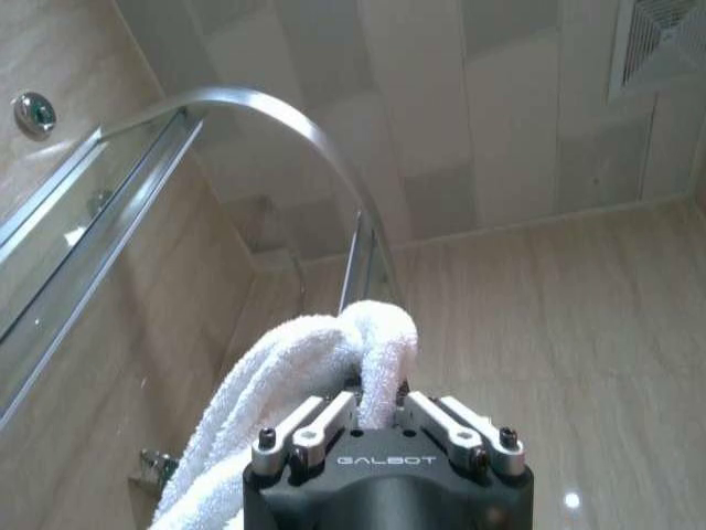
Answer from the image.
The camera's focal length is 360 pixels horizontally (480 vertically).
In camera coordinates, the spot at pixel (162, 374) has a depth of 132.8 cm.
In camera coordinates, the spot at pixel (248, 171) has a depth of 157.6 cm.
In camera coordinates, the spot at pixel (671, 396) has a depth of 100.8 cm.
In camera coordinates, the spot at pixel (677, 322) has a depth of 111.3 cm.
In camera coordinates, the spot at pixel (597, 229) has a depth of 140.1 cm.
